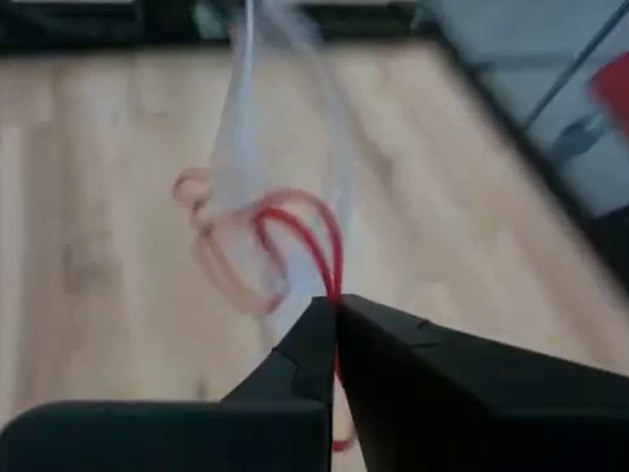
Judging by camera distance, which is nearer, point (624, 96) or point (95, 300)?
point (95, 300)

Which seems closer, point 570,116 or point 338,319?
point 338,319

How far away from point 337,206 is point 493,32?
7.202ft

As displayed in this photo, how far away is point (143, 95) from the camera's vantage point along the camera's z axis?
434 mm

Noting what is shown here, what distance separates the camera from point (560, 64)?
2.101 m

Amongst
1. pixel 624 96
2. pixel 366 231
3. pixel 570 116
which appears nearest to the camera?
pixel 366 231

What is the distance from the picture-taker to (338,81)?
1.695ft

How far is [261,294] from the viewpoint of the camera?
347 mm

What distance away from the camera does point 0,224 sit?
1.067 feet

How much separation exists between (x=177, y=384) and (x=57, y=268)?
13.3 centimetres

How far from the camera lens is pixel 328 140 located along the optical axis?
0.458 meters

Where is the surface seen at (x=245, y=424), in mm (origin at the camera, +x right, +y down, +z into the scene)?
(-6, 16, 35)

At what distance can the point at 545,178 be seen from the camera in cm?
49.1

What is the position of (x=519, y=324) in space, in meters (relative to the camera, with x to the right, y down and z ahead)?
(0.184, 0.080, 0.390)

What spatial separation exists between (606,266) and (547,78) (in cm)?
191.3

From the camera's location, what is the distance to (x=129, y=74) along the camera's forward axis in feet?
1.461

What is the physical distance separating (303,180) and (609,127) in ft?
3.869

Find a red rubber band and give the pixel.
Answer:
(298, 230)
